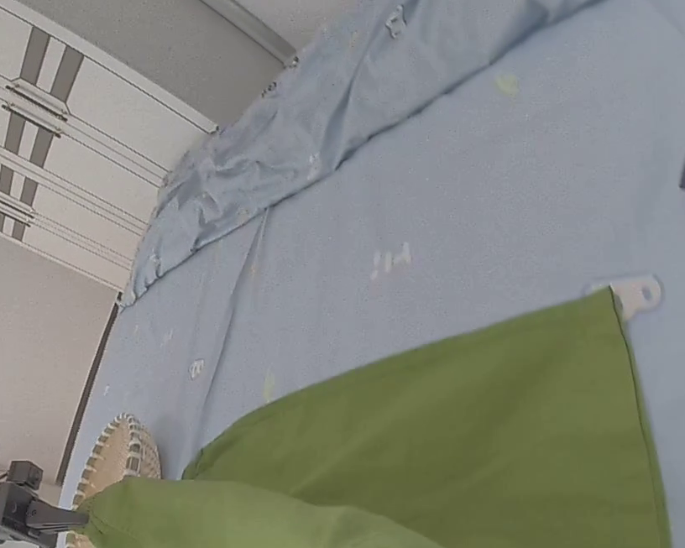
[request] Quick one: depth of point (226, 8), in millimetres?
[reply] Point (226, 8) sits about 1492 millimetres away.
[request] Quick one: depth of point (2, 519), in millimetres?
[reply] Point (2, 519) sits about 328 millimetres away.
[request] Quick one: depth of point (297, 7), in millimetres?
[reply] Point (297, 7) sits about 1492 millimetres away.
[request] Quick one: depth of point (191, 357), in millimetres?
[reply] Point (191, 357) sits about 705 millimetres away.
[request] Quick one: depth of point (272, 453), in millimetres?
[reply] Point (272, 453) sits about 410 millimetres away.
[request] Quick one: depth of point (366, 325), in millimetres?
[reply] Point (366, 325) sits about 422 millimetres away.
